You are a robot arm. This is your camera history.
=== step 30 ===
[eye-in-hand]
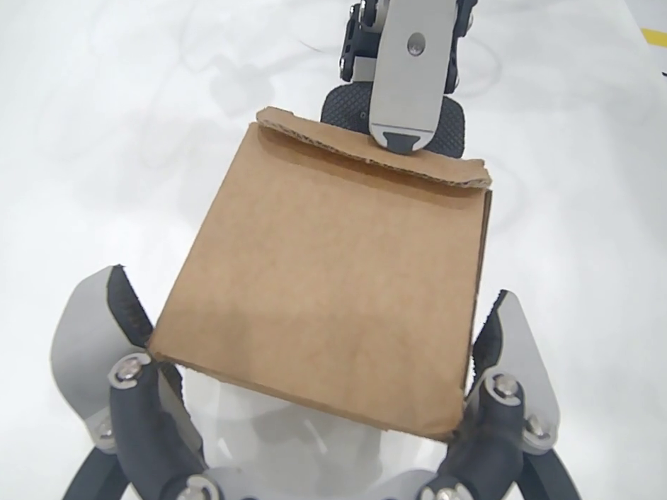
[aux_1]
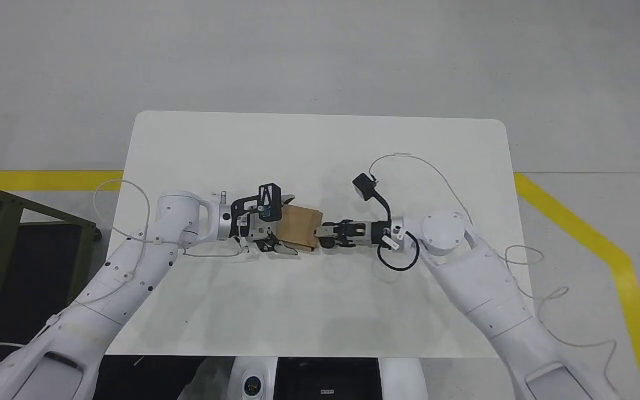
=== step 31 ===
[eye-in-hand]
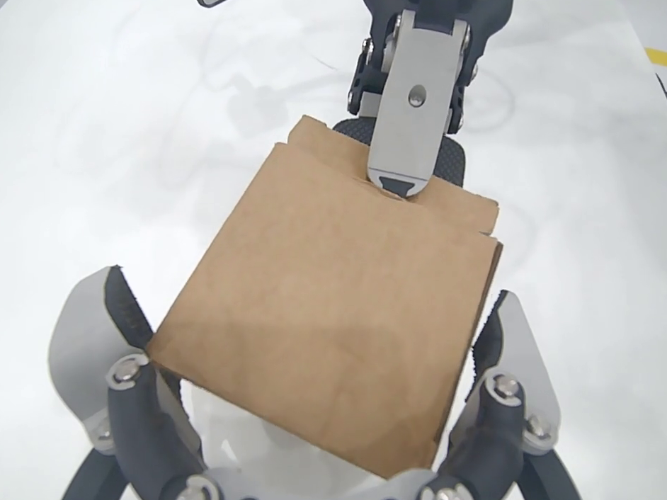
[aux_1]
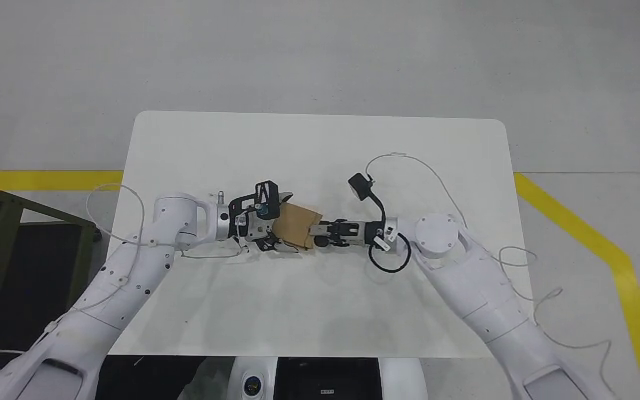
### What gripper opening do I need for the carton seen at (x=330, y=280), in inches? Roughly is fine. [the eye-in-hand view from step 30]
Approximately 3 inches.

